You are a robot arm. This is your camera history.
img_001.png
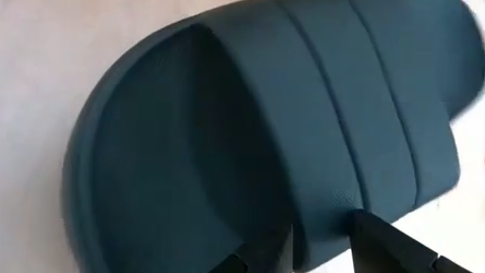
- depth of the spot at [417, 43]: 11.1 cm
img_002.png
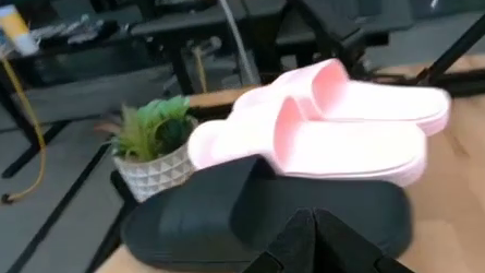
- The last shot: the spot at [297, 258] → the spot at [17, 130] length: 401.0 cm
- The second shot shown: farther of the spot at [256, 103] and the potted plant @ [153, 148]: the potted plant @ [153, 148]
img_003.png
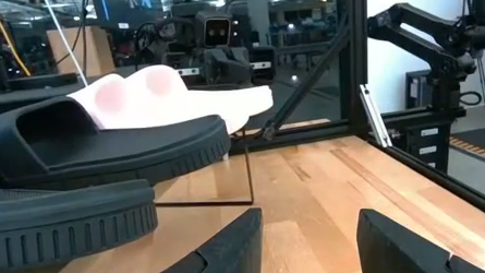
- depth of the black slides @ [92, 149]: 26.7 cm
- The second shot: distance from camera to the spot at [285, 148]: 33.1 cm
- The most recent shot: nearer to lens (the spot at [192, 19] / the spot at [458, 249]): the spot at [458, 249]
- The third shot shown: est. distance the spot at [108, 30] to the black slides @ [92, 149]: 82.8 cm
